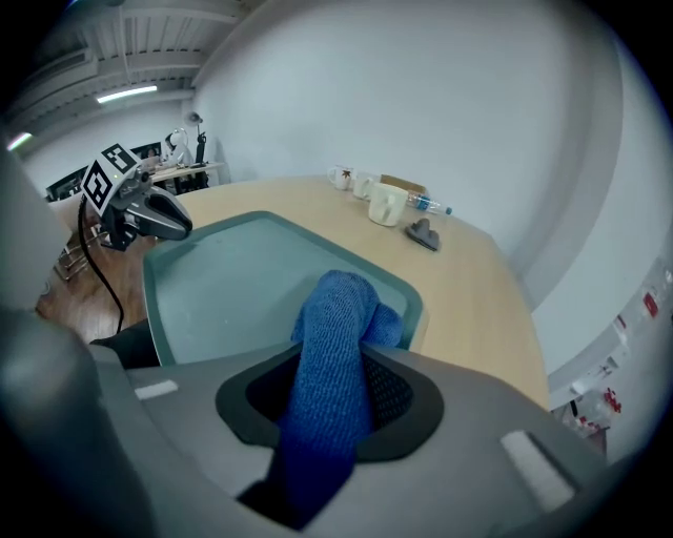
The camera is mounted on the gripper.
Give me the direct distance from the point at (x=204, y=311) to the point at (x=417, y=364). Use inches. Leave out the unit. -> 7.3
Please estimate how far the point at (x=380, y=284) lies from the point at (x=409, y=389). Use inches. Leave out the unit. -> 6.1
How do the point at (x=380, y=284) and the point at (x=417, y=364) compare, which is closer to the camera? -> point at (x=417, y=364)
